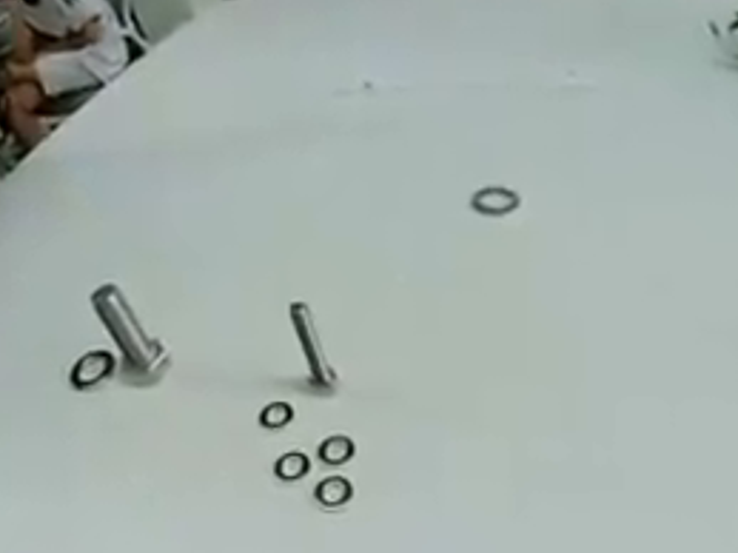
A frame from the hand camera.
The distance of the spot at (252, 463) from the thicker bolt located at (126, 332) is about 11.8 centimeters.
Between the spot at (411, 203) and the thicker bolt located at (126, 332), the lens is nearest to the thicker bolt located at (126, 332).
The thin threaded stud located at (314, 346) is at a depth of 31.8 centimeters.
Checking the person located at (41, 12) against the white table located at (639, 112), the one with less depth is the white table.
The camera's distance to the spot at (237, 15) is greater than its distance to the spot at (619, 531) by 85.0 centimeters.
